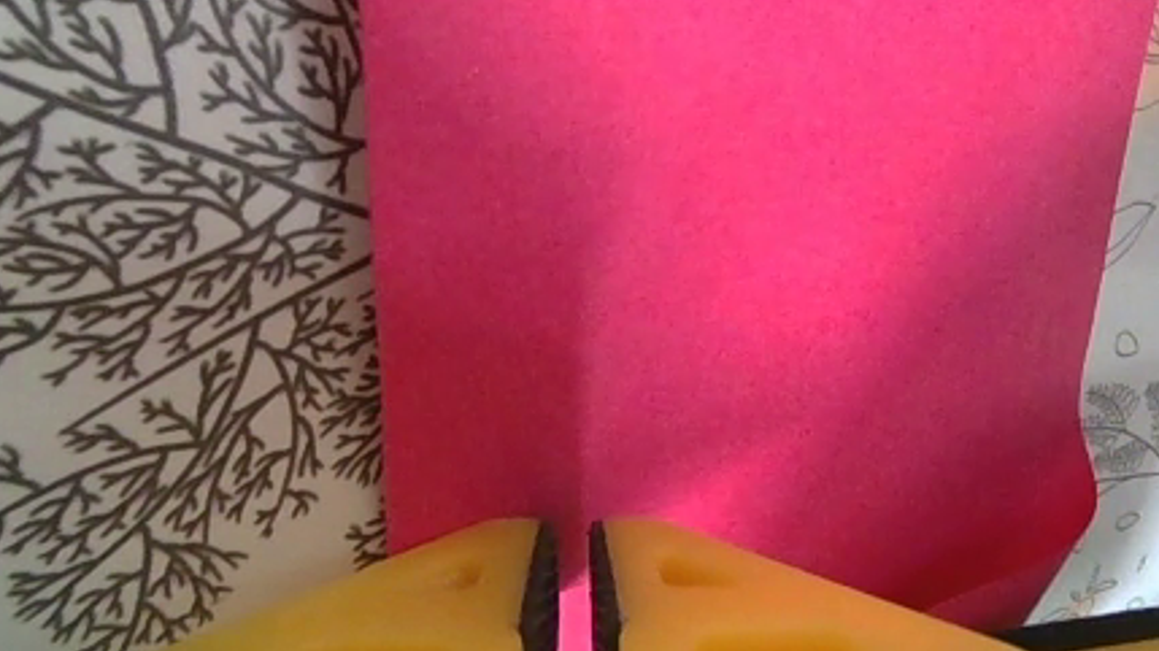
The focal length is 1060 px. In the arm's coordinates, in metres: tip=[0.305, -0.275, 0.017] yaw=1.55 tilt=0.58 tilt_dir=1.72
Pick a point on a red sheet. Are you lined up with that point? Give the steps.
Red sheet: pixel (760, 125)
Where the gripper would land: (563, 552)
Gap right in the image: about 0.020 m
Gap up in the image: about 0.037 m
Image right, in the arm's axes = (cos(yaw), sin(yaw)) = (cos(1.55), sin(1.55)) = (0.021, 1.000)
Image up, in the arm's axes = (-sin(yaw), cos(yaw)) = (-1.000, 0.021)
Move = gap right * image right + gap up * image up = 0.020 * (0.021, 1.000) + 0.037 * (-1.000, 0.021) = (-0.037, 0.021) m
Goal = tip + move = (0.305, -0.275) + (-0.037, 0.021) = (0.268, -0.254) m
Length of the move = sqrt((-0.037)^2 + 0.021^2) = 0.043 m
Lined up (within 0.02 m)? 0.043 >= 0.02, so no
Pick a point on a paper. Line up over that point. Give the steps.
Paper: pixel (760, 68)
Where the gripper would land: (563, 552)
Gap right in the image: about 0.020 m
Gap up in the image: about 0.042 m
Image right, in the arm's axes = (cos(yaw), sin(yaw)) = (cos(1.55), sin(1.55)) = (0.021, 1.000)
Image up, in the arm's axes = (-sin(yaw), cos(yaw)) = (-1.000, 0.021)
Move = gap right * image right + gap up * image up = 0.020 * (0.021, 1.000) + 0.042 * (-1.000, 0.021) = (-0.042, 0.021) m
Goal = tip + move = (0.305, -0.275) + (-0.042, 0.021) = (0.263, -0.254) m
Length of the move = sqrt((-0.042)^2 + 0.021^2) = 0.047 m
Lined up to begin with (within 0.02 m)? 0.047 >= 0.02, so no
